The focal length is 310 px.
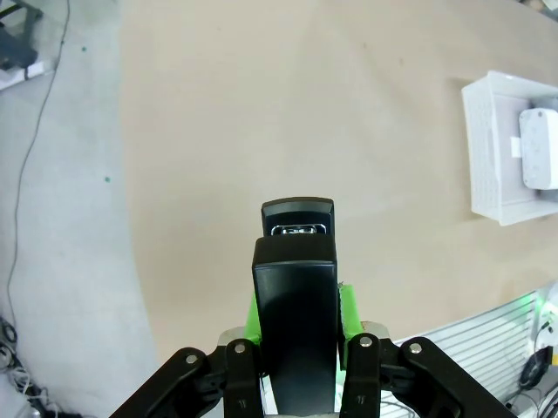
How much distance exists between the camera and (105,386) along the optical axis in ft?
3.668

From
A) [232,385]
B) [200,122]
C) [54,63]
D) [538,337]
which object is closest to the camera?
[232,385]

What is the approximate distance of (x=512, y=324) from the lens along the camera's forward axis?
0.690m

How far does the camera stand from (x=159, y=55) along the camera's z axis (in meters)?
0.329

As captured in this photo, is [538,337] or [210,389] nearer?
[210,389]

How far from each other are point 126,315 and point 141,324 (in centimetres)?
6.7

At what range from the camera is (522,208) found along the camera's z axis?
0.412 m

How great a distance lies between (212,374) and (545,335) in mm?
1094

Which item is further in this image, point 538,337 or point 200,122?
point 538,337

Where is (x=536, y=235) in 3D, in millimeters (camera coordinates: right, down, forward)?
(487, 19, 475)

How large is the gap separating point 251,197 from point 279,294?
274mm

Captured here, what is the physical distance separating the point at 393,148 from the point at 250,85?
0.666 feet

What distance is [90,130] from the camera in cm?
98.0

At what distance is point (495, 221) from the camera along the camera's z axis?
0.450 metres

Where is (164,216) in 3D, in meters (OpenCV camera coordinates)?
(-0.146, -0.011, 0.360)

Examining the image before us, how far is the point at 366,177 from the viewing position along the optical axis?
1.300 feet

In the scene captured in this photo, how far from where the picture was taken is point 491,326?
0.674 meters

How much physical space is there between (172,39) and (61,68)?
1012 millimetres

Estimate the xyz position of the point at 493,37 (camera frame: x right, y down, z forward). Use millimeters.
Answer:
(371, -336, 401)

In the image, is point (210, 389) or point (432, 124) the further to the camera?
point (432, 124)

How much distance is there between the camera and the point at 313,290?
109mm

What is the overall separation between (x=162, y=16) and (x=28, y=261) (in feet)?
4.014

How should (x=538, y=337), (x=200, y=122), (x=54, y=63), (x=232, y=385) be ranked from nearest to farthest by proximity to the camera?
(x=232, y=385) < (x=200, y=122) < (x=538, y=337) < (x=54, y=63)
